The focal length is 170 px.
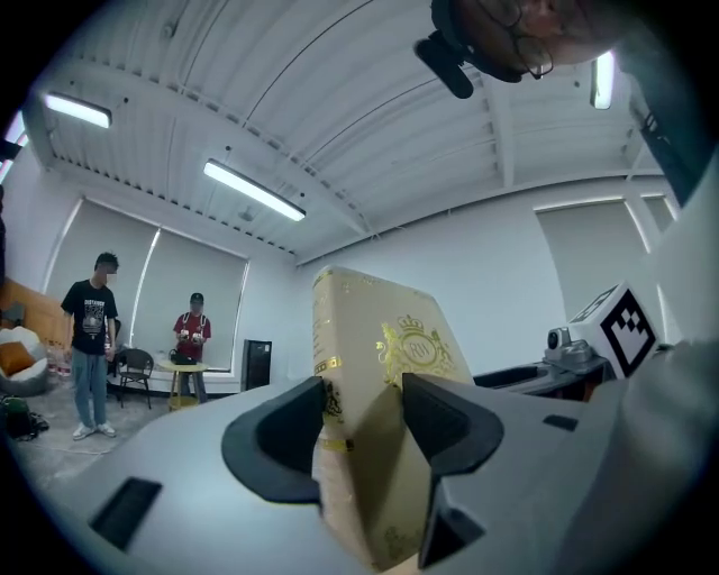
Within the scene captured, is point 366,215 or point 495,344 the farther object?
point 366,215

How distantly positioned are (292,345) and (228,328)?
3.934 ft

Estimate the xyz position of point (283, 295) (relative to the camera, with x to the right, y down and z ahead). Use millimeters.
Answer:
(-1579, 98, 3209)

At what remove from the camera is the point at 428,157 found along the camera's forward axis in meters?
1.290

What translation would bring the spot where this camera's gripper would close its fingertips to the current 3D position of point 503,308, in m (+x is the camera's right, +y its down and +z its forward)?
(1.287, 0.105, 1.175)

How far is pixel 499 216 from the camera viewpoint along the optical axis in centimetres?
142.9

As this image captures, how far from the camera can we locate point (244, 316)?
8.516ft

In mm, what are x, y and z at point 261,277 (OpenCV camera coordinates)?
(-1908, -248, 2909)

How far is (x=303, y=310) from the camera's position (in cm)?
306.0

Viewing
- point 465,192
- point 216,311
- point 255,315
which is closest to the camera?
point 465,192

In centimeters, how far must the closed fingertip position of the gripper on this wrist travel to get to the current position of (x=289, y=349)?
348.8

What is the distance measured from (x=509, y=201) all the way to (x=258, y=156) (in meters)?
2.525

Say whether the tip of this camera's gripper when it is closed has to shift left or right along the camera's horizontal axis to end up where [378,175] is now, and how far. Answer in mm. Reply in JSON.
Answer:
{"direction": "right", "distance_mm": 153}

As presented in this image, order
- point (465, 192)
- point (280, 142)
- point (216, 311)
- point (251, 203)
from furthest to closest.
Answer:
point (216, 311)
point (251, 203)
point (465, 192)
point (280, 142)

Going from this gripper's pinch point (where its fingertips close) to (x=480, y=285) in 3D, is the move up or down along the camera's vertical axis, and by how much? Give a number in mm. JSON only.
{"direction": "up", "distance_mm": 105}

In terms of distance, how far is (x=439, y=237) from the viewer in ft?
5.962

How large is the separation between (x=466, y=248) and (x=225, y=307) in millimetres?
3596

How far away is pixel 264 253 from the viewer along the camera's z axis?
2.976 metres

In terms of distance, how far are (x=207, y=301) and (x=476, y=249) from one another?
3811 millimetres

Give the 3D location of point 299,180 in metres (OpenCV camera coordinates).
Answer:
(-0.627, -1.105, 1.450)

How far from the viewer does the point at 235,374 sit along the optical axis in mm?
2239

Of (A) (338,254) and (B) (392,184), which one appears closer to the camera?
(B) (392,184)

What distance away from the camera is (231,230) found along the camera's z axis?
2413mm

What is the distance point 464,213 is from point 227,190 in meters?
2.894

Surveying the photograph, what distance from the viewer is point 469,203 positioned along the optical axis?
1658 millimetres

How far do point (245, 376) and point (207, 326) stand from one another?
3.123 ft

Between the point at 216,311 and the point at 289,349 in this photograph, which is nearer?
the point at 216,311
